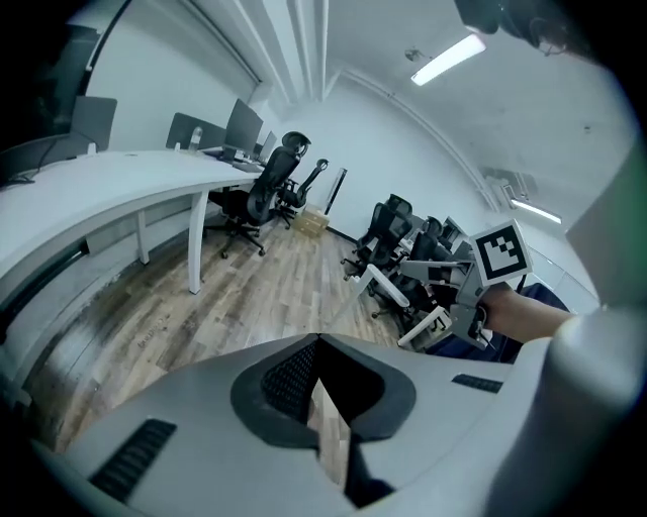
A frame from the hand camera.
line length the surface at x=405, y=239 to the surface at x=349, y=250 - 1.03 m.
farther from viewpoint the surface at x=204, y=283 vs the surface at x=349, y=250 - The surface at x=349, y=250.
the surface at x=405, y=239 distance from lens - 2.20 m.
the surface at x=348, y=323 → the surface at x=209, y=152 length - 1.86 m.
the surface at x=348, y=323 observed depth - 1.28 m.
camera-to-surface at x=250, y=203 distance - 1.09 m.
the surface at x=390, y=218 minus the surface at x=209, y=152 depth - 0.64 m.
